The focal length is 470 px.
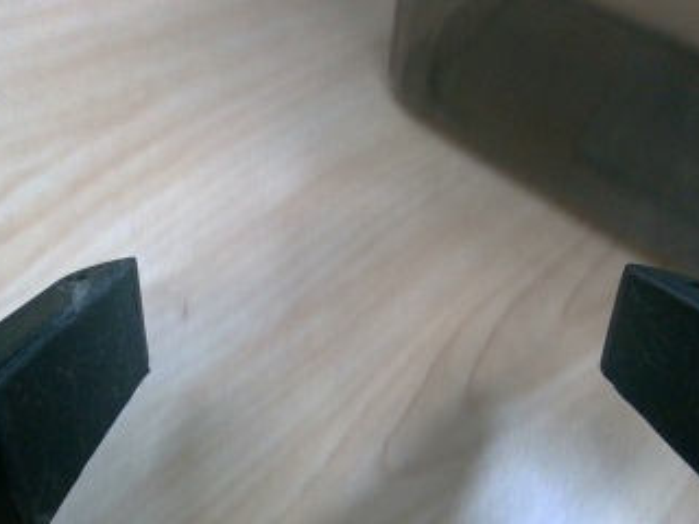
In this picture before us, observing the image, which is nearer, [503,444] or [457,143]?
[503,444]

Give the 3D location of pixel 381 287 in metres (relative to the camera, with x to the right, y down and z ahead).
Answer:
(0.009, 0.007, 0.132)

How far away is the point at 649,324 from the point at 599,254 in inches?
2.91

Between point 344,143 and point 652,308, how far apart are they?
4.05 inches

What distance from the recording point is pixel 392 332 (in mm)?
126

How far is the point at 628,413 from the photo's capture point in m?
0.125

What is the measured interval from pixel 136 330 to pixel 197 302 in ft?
0.135

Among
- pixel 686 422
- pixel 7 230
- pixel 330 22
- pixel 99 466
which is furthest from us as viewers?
pixel 330 22

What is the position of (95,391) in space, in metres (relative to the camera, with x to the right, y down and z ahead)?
(-0.039, 0.020, 0.070)

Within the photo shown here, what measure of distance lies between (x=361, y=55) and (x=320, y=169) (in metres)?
0.058

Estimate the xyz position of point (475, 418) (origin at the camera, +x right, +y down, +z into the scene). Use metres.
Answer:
(0.031, 0.039, 0.119)

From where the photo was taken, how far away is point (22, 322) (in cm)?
6.3

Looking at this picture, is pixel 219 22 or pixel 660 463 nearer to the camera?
pixel 660 463

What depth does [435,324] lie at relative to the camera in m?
0.129

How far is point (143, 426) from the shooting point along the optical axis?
0.349 ft

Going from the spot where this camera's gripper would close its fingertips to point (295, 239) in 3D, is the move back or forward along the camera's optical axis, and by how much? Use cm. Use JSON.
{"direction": "forward", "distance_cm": 2.3}

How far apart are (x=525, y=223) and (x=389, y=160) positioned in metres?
0.047

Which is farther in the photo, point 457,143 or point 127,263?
point 457,143

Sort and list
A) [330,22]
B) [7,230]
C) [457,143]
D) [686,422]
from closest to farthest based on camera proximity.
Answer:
[686,422] → [7,230] → [457,143] → [330,22]

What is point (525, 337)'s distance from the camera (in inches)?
5.17

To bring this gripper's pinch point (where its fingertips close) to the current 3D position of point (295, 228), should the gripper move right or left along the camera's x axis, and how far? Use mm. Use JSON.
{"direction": "left", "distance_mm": 21}

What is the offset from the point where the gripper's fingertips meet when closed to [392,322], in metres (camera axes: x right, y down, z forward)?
(0.006, 0.010, 0.015)

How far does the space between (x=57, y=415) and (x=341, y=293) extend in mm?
78

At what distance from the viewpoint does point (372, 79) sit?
0.566ft

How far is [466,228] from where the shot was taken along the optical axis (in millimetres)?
146

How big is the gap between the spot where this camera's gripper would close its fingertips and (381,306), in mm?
18

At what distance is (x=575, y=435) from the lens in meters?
0.120
